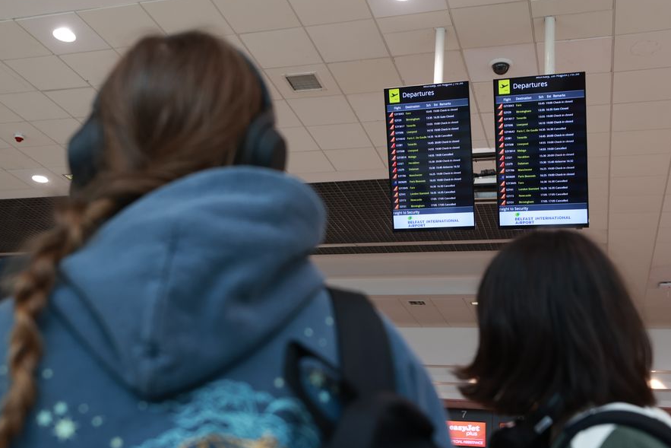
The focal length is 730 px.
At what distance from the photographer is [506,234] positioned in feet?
25.7

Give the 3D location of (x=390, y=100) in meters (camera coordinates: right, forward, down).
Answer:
(0.31, 4.09, -0.69)

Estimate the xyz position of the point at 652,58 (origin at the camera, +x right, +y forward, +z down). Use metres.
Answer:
(1.96, 4.45, -1.02)

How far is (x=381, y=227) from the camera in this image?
330 inches

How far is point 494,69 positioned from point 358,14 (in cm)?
103

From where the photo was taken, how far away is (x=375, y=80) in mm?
4881

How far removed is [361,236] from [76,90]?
431 centimetres

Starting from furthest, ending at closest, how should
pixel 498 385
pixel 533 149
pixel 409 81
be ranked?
pixel 409 81 > pixel 533 149 > pixel 498 385

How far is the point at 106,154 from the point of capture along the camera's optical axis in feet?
2.49

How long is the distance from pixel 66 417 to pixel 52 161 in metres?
6.51

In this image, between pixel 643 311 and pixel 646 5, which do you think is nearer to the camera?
pixel 643 311

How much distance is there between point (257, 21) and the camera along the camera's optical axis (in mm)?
4301

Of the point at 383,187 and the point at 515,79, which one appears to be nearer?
the point at 515,79

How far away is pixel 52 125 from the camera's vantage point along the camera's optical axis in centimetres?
584

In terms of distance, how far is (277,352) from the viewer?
0.68 metres

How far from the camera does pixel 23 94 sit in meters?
5.35

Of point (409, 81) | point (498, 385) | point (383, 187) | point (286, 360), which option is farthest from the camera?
point (383, 187)

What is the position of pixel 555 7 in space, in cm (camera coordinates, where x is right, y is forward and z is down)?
(123, 405, -121)

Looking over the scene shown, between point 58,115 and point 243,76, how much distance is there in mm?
5331

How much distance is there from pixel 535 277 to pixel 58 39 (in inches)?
162

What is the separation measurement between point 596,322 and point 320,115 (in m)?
4.38

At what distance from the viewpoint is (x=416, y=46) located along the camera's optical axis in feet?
14.7
